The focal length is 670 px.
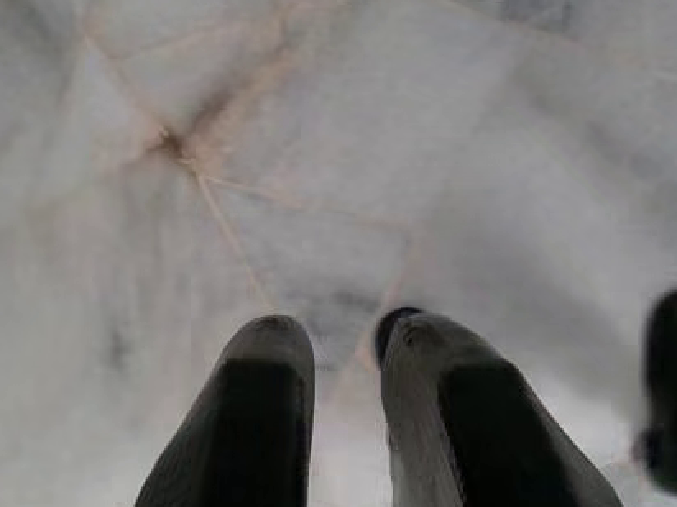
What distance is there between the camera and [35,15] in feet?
2.281

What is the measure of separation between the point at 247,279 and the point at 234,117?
0.540 feet

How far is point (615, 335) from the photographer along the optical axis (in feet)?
2.215

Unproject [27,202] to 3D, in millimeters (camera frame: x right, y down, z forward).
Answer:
(-321, -52, 677)

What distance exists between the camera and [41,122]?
26.90 inches

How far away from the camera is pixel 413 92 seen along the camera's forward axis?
2.237 feet

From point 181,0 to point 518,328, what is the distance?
18.67 inches

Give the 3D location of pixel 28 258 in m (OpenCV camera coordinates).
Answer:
(-0.319, 0.005, 0.674)

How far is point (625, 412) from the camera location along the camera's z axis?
0.673m

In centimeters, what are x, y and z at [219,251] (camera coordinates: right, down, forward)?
(-12.0, -0.1, 67.2)

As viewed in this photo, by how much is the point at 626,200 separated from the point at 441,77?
22.1 cm

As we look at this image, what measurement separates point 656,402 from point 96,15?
25.77 inches

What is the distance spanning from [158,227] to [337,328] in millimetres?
209

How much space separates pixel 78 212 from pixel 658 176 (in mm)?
583

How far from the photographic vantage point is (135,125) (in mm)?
679

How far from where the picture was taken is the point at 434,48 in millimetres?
685

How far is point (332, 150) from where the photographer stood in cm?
67.7

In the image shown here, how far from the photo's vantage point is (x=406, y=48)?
68.5cm
